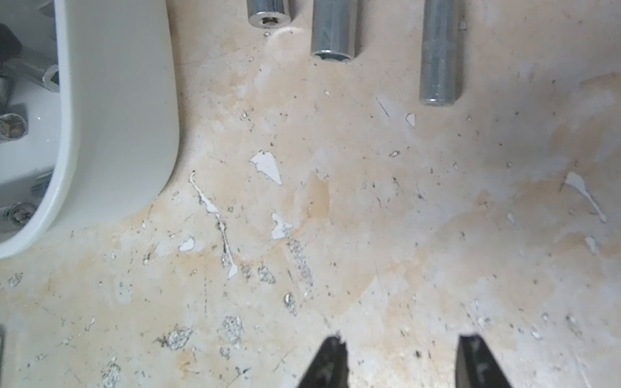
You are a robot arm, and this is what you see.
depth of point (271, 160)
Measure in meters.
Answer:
0.21 m.
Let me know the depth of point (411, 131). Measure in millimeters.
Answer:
168 mm.
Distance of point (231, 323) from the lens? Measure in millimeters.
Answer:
224 mm.
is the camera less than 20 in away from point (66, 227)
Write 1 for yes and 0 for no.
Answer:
1
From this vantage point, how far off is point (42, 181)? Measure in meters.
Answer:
0.27 m.
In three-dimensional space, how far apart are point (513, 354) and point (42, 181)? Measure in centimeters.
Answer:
27 cm.
